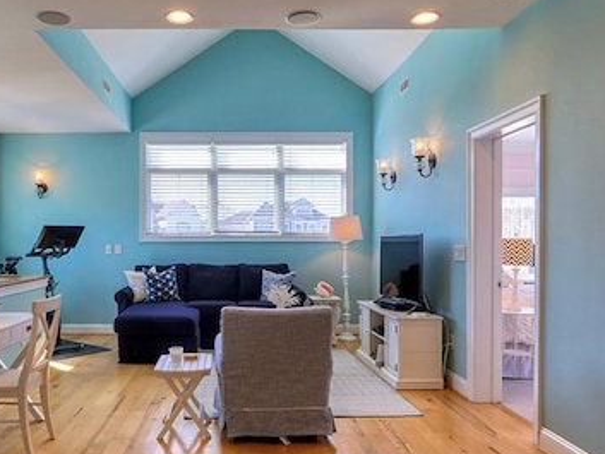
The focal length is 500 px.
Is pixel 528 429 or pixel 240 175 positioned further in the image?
pixel 240 175

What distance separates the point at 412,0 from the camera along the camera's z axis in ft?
9.96

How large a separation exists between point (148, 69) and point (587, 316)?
5158 mm

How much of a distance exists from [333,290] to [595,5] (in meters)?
4.40

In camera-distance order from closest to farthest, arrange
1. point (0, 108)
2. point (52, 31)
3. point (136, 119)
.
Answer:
point (52, 31) < point (0, 108) < point (136, 119)

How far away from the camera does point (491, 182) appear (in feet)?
13.2

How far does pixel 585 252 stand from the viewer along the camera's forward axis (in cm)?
289

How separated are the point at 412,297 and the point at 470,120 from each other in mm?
1560

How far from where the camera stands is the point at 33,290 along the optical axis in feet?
14.4

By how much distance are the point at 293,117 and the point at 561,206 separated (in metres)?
4.27

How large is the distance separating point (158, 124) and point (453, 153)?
3.85 meters

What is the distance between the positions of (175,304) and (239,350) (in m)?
2.85

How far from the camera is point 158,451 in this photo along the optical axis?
280cm

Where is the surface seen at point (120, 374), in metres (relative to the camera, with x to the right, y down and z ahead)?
(-1.70, 1.37, 4.43)

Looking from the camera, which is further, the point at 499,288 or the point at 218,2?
the point at 499,288

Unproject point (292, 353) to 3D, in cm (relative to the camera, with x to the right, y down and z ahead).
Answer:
(-8, 76, 299)

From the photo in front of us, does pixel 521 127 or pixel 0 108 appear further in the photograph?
pixel 0 108

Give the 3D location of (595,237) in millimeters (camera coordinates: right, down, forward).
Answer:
(1451, 62, 2823)

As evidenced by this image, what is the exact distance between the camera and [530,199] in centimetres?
635

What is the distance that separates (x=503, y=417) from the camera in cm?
370

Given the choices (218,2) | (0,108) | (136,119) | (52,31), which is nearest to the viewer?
(218,2)

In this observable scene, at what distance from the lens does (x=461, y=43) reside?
4.29 meters

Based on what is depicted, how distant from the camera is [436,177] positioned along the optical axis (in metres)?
4.77
